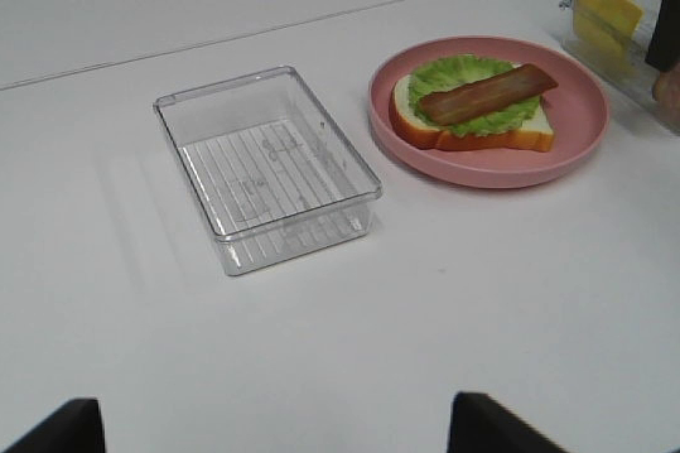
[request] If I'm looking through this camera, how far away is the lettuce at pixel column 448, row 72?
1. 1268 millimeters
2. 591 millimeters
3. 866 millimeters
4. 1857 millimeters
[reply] 2
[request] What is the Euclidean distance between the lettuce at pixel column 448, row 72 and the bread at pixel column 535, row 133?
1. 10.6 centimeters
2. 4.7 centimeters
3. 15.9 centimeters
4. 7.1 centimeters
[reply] 1
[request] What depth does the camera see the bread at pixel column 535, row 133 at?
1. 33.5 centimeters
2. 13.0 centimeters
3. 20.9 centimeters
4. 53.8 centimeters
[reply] 4
